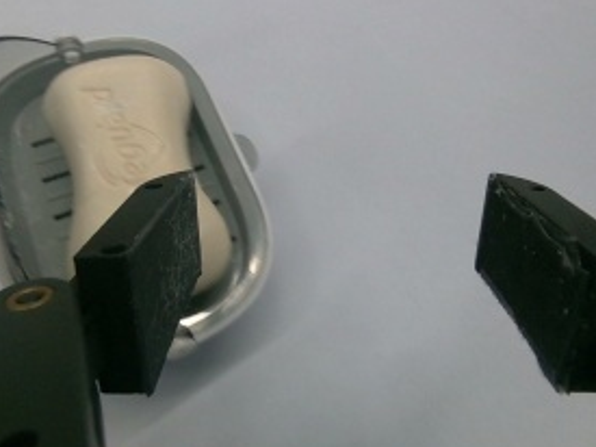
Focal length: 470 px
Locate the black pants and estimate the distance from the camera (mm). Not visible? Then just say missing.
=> missing
